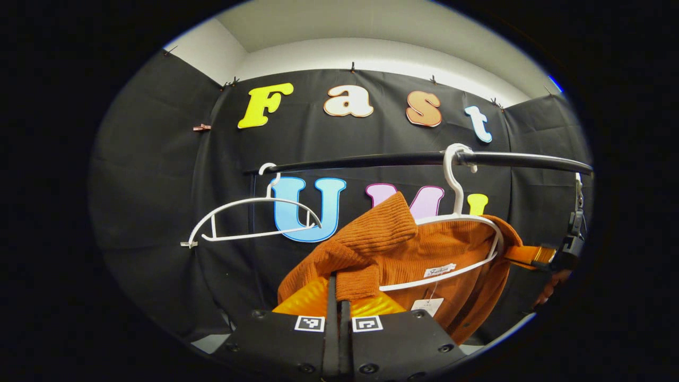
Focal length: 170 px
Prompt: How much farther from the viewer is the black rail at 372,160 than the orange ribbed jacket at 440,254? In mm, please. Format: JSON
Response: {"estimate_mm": 52}

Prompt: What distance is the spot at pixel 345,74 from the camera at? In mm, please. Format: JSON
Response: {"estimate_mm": 742}

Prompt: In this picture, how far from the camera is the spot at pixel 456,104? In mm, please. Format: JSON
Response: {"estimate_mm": 702}

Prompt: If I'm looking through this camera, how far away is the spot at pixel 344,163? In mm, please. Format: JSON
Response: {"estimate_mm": 257}

